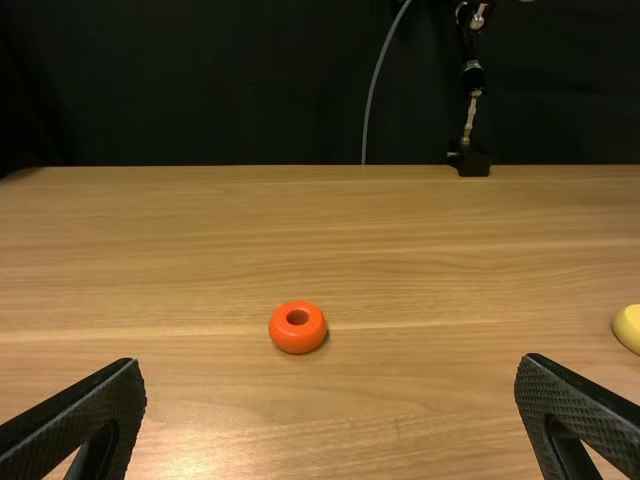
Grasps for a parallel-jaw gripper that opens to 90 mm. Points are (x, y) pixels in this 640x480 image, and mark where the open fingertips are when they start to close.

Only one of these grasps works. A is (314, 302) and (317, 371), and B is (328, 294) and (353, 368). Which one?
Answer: A

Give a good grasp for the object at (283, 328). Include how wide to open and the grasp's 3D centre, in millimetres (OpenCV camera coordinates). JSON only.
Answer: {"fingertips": [[255, 334], [338, 332]], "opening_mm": 63, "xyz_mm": [-20, 73, 300]}

